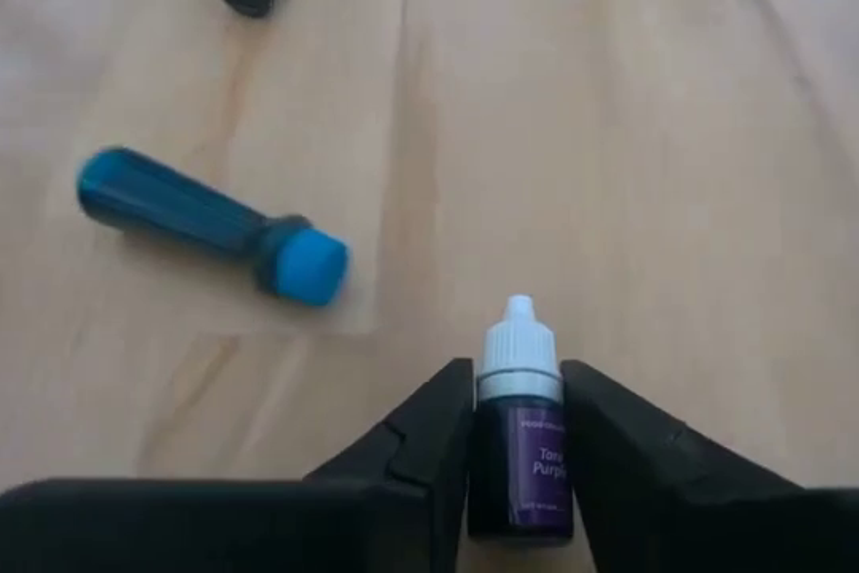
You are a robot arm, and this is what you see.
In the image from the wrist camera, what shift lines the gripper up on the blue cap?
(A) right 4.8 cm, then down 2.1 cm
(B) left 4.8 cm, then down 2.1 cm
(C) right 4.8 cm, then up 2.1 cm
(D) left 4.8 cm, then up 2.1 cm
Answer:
D
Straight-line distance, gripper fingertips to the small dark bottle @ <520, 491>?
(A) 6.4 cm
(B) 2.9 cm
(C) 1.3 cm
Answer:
B
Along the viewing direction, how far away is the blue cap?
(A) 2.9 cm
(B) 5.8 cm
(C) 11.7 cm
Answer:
C
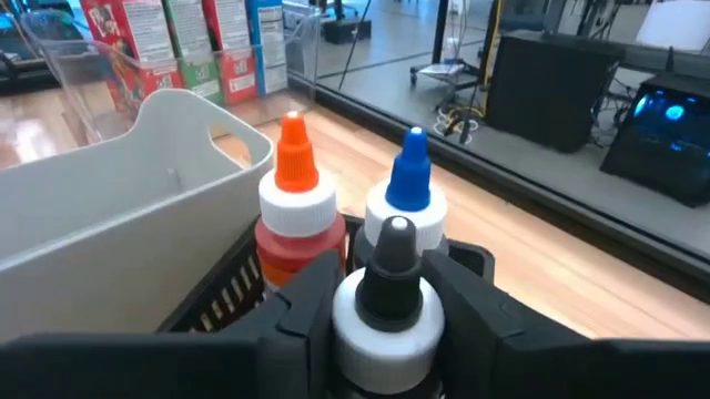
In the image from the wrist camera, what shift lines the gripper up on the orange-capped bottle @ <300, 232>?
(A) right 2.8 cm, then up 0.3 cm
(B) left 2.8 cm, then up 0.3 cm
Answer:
B
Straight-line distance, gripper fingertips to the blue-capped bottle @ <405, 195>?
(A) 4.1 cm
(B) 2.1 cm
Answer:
B
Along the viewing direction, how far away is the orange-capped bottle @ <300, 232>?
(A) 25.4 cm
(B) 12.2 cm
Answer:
B
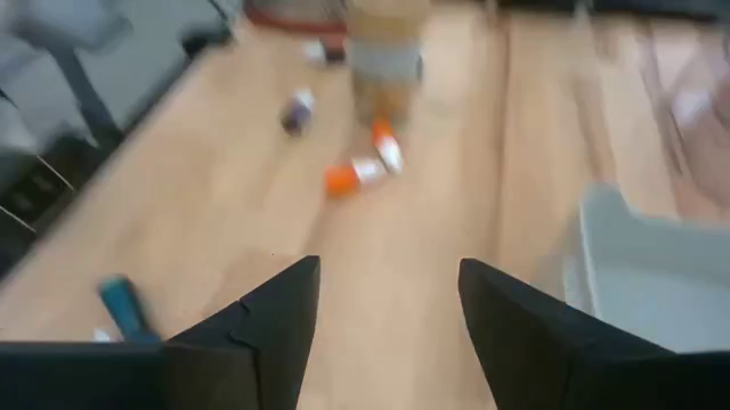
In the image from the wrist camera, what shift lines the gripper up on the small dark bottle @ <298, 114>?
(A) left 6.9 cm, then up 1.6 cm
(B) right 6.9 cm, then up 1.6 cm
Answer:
A
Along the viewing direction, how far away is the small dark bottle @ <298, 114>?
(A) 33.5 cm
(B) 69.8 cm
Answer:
A
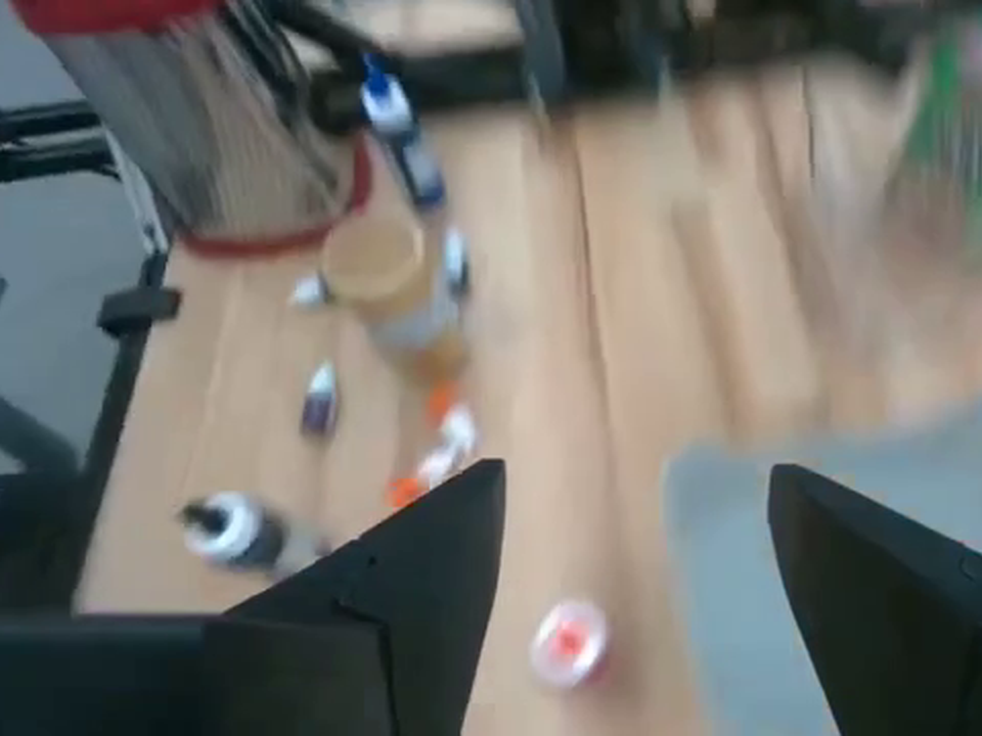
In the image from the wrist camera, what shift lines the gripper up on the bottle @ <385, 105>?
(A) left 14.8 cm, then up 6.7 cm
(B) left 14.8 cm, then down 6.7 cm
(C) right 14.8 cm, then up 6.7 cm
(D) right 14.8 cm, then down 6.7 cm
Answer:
A
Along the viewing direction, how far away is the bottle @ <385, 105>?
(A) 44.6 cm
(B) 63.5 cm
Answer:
A
